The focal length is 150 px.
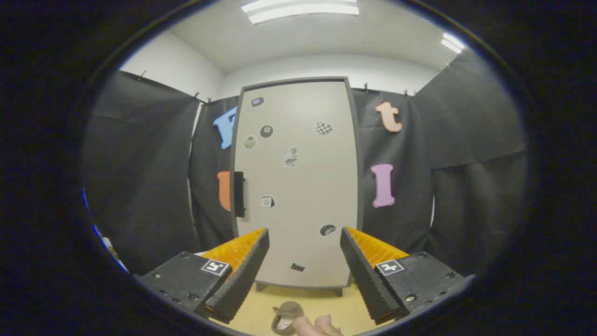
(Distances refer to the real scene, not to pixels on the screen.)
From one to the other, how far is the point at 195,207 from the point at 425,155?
70.49 inches

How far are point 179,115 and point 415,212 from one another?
203.6cm

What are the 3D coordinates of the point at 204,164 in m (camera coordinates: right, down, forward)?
(-0.775, -0.087, 1.021)

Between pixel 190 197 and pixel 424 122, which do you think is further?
pixel 190 197

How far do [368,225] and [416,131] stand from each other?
0.85m

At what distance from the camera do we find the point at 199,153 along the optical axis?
1.02m

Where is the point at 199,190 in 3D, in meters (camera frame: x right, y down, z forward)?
(-0.811, 0.149, 1.004)

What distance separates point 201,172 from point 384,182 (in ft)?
4.45

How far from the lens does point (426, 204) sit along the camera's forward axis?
0.76 m

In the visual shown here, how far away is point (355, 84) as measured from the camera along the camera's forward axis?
4.002 feet

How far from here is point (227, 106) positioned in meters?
1.05

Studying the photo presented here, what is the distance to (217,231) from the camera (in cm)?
99.6

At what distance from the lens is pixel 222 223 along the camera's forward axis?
3.296 ft

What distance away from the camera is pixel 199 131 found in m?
1.04

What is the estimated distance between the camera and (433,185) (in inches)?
28.46
